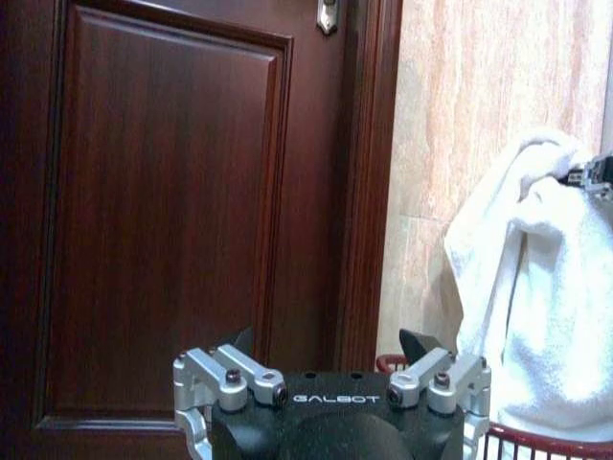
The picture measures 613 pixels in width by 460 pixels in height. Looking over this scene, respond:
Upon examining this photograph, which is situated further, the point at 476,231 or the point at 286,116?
the point at 286,116

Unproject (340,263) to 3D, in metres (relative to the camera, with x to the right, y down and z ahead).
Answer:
(0.051, 0.042, 0.587)

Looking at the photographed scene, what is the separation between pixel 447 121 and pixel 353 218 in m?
0.23

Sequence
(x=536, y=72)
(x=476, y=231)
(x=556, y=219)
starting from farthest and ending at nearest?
(x=536, y=72)
(x=476, y=231)
(x=556, y=219)

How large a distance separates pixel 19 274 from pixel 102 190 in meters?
0.18

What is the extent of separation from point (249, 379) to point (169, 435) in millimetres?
592

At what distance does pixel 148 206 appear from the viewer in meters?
0.60

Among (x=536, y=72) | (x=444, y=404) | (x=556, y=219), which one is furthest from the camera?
(x=536, y=72)

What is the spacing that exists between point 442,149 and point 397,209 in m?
0.13

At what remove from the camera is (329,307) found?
2.026ft

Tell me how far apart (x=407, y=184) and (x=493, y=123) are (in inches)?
8.02

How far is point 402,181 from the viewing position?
583 mm

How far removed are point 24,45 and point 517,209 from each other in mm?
847

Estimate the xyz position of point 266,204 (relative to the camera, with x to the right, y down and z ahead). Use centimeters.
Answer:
(-9.5, -4.4, 63.7)

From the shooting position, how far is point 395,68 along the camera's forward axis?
560 mm

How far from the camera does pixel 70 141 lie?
566mm

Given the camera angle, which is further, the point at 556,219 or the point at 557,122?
the point at 557,122

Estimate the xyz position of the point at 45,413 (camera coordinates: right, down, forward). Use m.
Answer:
(-0.507, 0.255, 0.585)

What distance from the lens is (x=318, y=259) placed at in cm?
65.7

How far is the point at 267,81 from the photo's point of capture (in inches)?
24.74

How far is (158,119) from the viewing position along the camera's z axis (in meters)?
0.59

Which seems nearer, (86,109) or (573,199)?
(573,199)

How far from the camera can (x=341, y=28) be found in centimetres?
64.7
